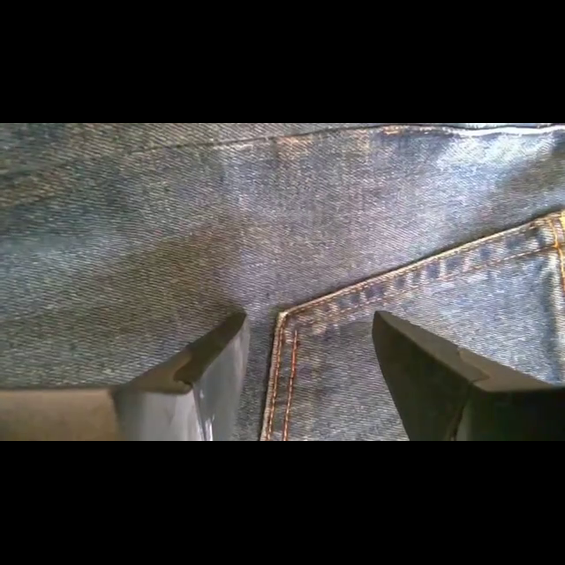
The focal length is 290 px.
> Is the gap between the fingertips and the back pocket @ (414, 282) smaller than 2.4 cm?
no
